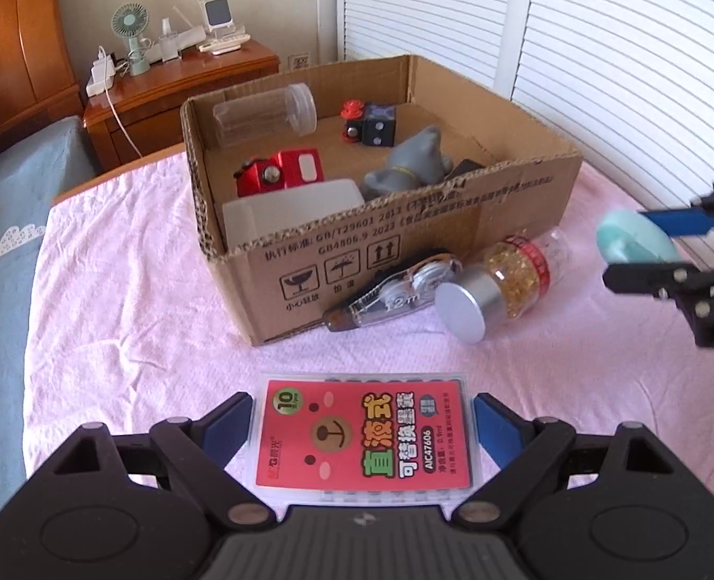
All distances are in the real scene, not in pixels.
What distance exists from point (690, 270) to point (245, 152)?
353 mm

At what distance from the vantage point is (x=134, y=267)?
10.57 inches

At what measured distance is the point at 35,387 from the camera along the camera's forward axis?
200 mm

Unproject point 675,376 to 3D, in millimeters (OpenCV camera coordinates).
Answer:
(222, 58, 202)

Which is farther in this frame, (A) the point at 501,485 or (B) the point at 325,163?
(B) the point at 325,163

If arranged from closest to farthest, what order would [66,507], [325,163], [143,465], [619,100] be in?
1. [66,507]
2. [143,465]
3. [325,163]
4. [619,100]

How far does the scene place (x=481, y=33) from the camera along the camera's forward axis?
649 mm

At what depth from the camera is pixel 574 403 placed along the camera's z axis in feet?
0.65

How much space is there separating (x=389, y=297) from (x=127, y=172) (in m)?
0.33

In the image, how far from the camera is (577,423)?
18.9cm

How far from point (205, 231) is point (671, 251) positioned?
0.24 m

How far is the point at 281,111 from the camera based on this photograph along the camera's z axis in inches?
13.13

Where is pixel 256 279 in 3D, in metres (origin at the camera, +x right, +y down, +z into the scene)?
(-0.048, -0.005, 0.183)

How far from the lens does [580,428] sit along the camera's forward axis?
186 mm

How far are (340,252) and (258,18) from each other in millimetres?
1211

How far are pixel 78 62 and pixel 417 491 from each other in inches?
48.79

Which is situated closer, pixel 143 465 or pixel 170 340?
pixel 143 465

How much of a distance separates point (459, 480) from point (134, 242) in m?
0.29

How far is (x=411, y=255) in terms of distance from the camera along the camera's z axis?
0.22 meters

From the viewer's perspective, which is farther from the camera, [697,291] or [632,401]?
[632,401]

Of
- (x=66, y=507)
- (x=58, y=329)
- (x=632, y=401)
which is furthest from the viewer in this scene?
(x=58, y=329)

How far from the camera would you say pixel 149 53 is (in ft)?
2.62

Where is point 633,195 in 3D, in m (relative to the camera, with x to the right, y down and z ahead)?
(0.426, -0.151, 0.484)
